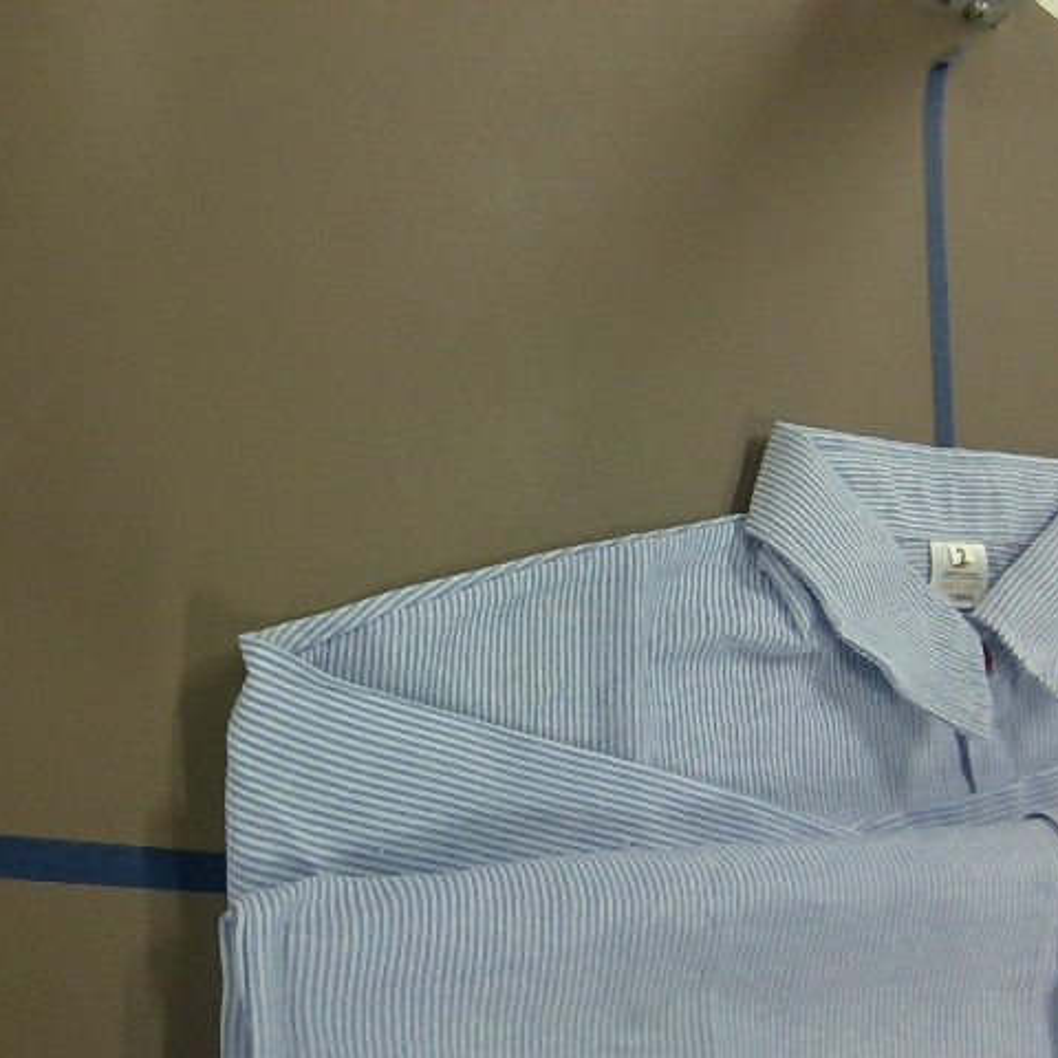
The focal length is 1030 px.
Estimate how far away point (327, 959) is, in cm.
26.1
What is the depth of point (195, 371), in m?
0.288
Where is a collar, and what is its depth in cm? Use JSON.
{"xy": [834, 494], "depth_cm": 34.9}
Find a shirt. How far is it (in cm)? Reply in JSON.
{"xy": [761, 684], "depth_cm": 33.3}
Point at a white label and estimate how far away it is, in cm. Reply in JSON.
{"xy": [957, 560], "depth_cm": 37.5}
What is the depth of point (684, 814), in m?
0.308
